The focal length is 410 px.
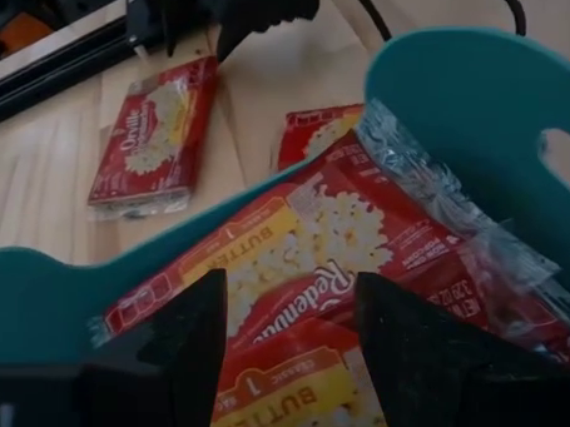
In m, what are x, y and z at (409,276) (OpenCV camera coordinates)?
(0.044, 0.022, 0.146)

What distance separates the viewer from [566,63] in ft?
0.462

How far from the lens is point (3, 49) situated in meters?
2.254

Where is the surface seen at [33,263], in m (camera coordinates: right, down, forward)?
(-0.127, 0.025, 0.196)

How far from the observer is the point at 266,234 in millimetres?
191

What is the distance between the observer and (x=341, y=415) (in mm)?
134

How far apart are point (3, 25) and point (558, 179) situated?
2807mm

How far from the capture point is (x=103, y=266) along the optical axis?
216mm

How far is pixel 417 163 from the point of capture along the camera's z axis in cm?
19.2

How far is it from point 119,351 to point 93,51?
53.1 cm

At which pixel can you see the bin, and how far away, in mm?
(459, 98), 182 mm

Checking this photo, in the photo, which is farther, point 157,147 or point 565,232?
point 157,147

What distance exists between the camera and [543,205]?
17.1cm

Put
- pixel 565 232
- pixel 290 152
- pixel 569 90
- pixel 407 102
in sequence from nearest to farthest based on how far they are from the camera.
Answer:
pixel 569 90, pixel 565 232, pixel 407 102, pixel 290 152

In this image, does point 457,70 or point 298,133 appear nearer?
point 457,70

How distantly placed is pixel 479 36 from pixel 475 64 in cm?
1.1

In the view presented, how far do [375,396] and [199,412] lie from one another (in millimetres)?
78

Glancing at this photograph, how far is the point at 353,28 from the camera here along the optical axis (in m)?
0.388
